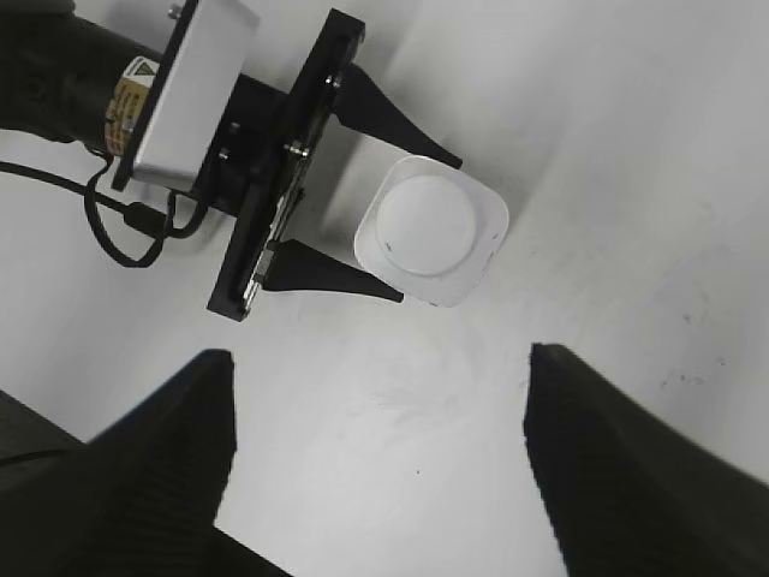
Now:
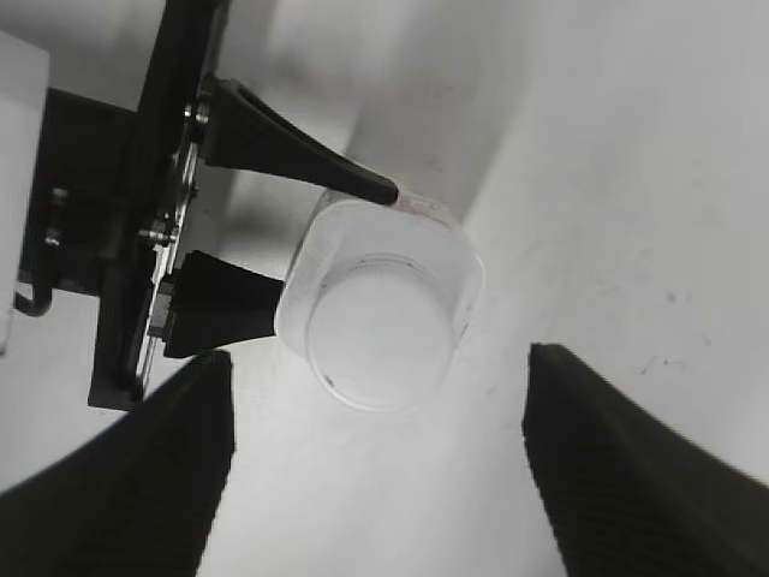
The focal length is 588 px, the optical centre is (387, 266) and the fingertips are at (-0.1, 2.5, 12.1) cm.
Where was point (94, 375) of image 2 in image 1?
[216, 287]
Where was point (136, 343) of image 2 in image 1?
[250, 267]
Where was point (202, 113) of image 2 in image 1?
[337, 81]
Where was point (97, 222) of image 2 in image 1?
[254, 147]
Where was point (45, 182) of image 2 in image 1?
[227, 118]
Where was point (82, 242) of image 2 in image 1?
[240, 164]
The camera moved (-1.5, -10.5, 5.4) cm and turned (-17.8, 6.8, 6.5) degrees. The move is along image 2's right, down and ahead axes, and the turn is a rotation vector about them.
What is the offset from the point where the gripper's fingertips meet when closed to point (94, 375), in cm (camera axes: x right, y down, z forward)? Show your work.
Match in image 1: (216, 287)
Lens distortion: small
Without the rotation = (216, 287) rotated by (17.8, -6.8, -6.5) degrees = (122, 123)
Parallax in y = 123 - 375 = -252 px
Pixels from centre = 123 - 266 = -143 px
Depth = (focal length × move down - pixels from centre × move ahead) / parallax = (588 × (-10.5) - (-143) × 5.4) / (-252) = (-6174 - (-772.2)) / (-252) = -5401.8 / (-252) = 21.4 cm
Right of the camera ≈ -10.5 cm
Down from the camera ≈ 3.9 cm
Offset = (right, down, depth) - fingertips = (-10.5, 3.9, 21.4) - (-0.1, 2.5, 12.1) = (-10.4, 1.4, 9.3) cm
Would closing now pinch that exact spot? no
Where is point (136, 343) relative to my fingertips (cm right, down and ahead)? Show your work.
Match in image 1: (250, 267)
Lens distortion: small
Without the rotation = (250, 267) rotated by (17.8, -6.8, -6.5) degrees = (155, 97)
Parallax in y = 97 - 343 = -246 px
Pixels from centre = 97 - 266 = -169 px
Depth = (focal length × move down - pixels from centre × move ahead) / parallax = (588 × (-10.5) - (-169) × 5.4) / (-246) = (-6174 - (-912.6)) / (-246) = -5261.4 / (-246) = 21.4 cm
Right of the camera = (x - centre x) × depth / focal length = (136 - 387) × 21.4 / 588 = -9.1 cm
Down from the camera = (y - centre y) × depth / focal length = (343 - 266) × 21.4 / 588 = 2.8 cm
Offset = (right, down, depth) - fingertips = (-9.1, 2.8, 21.4) - (-0.1, 2.5, 12.1) = (-9.0, 0.3, 9.3) cm
Would closing now pinch that exact spot? no
